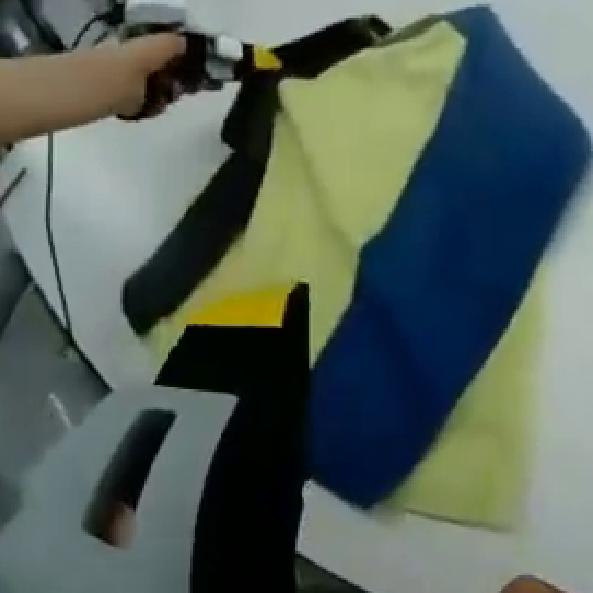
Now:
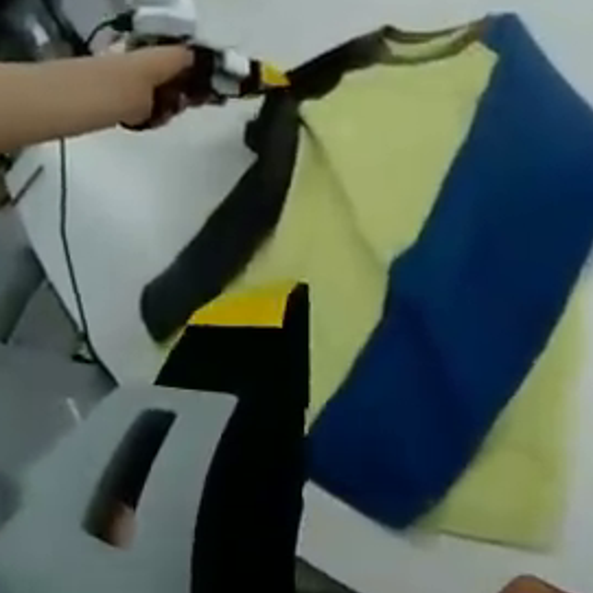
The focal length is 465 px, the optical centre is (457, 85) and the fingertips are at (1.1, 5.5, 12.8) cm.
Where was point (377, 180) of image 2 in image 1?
[349, 168]
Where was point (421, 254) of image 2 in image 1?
[390, 240]
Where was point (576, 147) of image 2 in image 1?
[542, 135]
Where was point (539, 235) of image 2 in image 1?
[503, 220]
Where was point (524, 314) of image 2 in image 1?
[487, 298]
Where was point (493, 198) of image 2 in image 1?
[460, 184]
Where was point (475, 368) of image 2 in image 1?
[440, 352]
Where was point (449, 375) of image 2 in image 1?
[415, 359]
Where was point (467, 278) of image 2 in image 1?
[433, 263]
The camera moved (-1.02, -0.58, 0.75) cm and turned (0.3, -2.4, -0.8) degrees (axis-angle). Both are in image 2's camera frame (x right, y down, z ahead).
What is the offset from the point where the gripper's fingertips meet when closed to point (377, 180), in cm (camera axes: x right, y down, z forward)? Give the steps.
Same point in image 1: (349, 168)
Lens distortion: too large to triangulate
Estimated depth ≈ 34.8 cm
Right of the camera ≈ -6.1 cm
Down from the camera ≈ 7.3 cm
From the fingertips = (right, down, depth) - fingertips = (-6.1, 7.3, 34.8) - (1.1, 5.5, 12.8) = (-7.2, 1.8, 22.0) cm
Is that point where the fingertips would close? no
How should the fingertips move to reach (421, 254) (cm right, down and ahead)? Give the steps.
Same point in image 1: (390, 240)
Lens distortion: too large to triangulate
Estimated depth ≈ 27.3 cm
Right of the camera ≈ -2.2 cm
Down from the camera ≈ 10.5 cm
From the fingertips = (right, down, depth) - fingertips = (-2.2, 10.5, 27.3) - (1.1, 5.5, 12.8) = (-3.3, 5.0, 14.5) cm
Is that point where the fingertips would close? no
